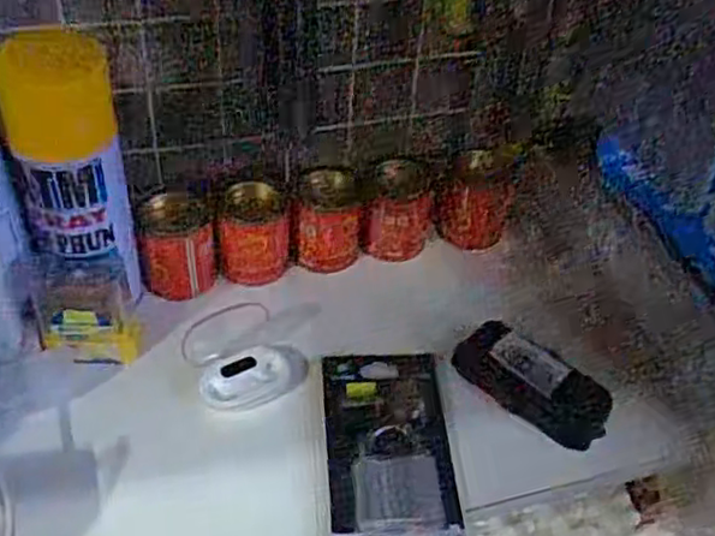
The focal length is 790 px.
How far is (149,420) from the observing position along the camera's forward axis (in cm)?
52.7

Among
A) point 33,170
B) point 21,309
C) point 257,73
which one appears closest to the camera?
point 33,170

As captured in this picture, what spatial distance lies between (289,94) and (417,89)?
10.5 centimetres

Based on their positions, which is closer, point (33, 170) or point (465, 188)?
point (33, 170)

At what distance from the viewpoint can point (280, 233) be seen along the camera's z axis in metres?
0.598

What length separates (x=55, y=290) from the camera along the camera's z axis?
0.514 meters

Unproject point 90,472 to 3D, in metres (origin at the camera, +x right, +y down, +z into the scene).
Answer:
(-0.168, 0.129, 0.492)

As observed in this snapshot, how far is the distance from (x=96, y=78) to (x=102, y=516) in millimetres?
267

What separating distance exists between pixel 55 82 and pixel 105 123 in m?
0.037

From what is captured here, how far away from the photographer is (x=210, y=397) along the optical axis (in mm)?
529

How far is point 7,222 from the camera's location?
499mm

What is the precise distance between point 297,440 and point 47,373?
179 millimetres

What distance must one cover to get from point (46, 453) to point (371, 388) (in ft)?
0.702

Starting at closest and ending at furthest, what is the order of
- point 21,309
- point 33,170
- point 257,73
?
1. point 33,170
2. point 21,309
3. point 257,73

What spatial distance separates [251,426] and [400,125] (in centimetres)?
27.3

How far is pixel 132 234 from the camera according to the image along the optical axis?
0.565 metres

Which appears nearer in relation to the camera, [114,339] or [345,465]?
[345,465]

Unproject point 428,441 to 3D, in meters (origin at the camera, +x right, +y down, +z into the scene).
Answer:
(0.044, 0.109, 0.496)

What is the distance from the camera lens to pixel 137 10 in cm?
54.9

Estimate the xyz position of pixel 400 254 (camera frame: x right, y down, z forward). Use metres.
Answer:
(0.036, -0.011, 0.655)

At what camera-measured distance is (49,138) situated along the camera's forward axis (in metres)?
0.475

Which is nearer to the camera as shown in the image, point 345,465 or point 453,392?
point 345,465

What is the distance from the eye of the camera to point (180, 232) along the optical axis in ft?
1.900
